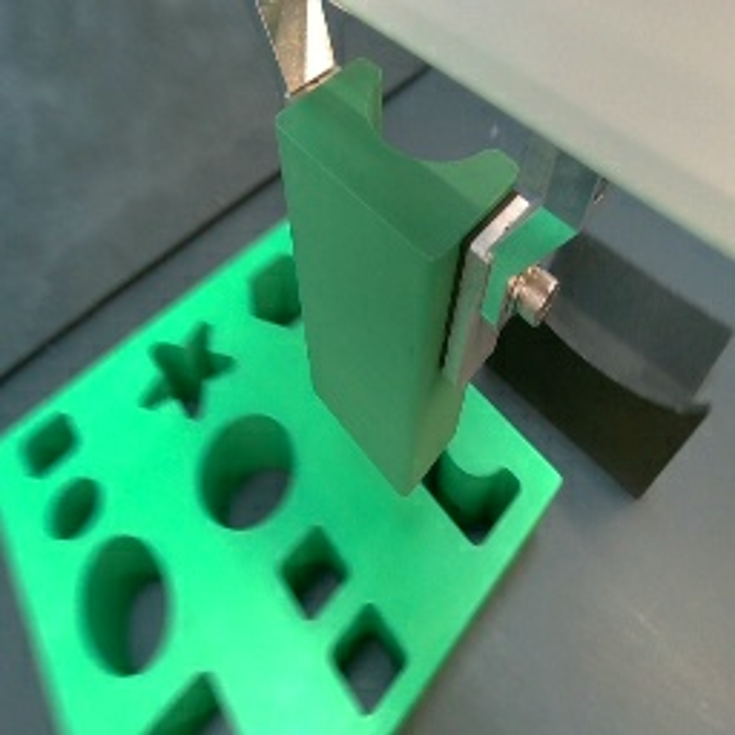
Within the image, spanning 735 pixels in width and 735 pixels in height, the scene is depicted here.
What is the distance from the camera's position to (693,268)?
1.215 ft

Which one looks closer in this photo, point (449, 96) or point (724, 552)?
point (724, 552)

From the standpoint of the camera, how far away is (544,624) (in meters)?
0.25

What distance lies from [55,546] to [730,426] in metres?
0.42

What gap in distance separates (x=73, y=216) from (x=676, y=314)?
45.6 centimetres

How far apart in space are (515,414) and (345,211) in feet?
0.76

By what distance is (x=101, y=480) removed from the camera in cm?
24.4

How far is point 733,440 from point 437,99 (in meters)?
0.37

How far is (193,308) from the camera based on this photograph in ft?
0.98

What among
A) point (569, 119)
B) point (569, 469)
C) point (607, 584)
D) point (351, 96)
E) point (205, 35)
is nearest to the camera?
point (569, 119)

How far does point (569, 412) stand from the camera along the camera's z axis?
292 millimetres

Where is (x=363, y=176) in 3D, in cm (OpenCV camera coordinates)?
(0.1, -3.8, 11.7)

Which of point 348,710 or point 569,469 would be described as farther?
point 569,469

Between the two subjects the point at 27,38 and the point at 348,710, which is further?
the point at 27,38

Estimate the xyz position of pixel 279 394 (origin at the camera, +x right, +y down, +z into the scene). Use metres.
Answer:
(-0.047, 0.011, 0.266)

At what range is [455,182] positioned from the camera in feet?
0.38

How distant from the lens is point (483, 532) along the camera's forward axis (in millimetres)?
271

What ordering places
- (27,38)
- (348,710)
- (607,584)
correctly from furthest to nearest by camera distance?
(27,38) > (607,584) > (348,710)

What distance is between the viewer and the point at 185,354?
0.29 m

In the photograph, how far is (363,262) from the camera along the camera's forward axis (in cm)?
12.5

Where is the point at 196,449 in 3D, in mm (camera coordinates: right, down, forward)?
(-91, 33, 251)

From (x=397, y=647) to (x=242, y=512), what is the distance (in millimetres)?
120

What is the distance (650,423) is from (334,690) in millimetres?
200
